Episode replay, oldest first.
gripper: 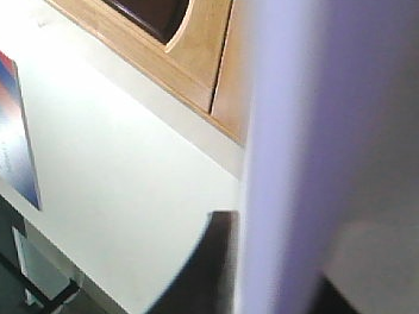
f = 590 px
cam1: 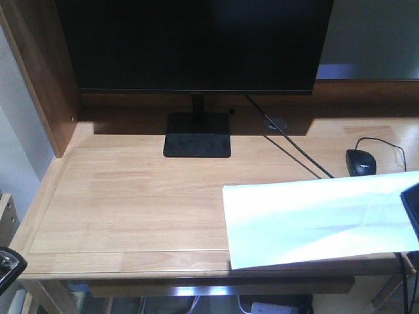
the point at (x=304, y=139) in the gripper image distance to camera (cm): 17.1
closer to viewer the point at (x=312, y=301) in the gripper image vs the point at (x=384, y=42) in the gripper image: point at (x=312, y=301) in the gripper image
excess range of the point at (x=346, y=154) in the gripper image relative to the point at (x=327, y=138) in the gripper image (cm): 8.8
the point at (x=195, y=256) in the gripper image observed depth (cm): 9.5
